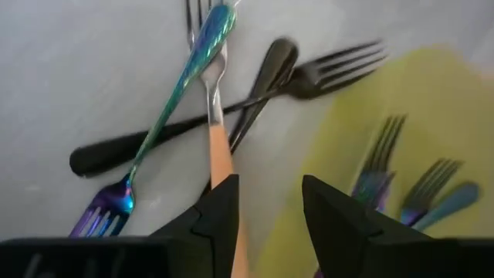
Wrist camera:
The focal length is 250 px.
(1) Which is the closer one to the gripper tips, the iridescent blue-teal fork @ 166,116 or the orange-handled fork @ 220,150?
Solution: orange-handled fork
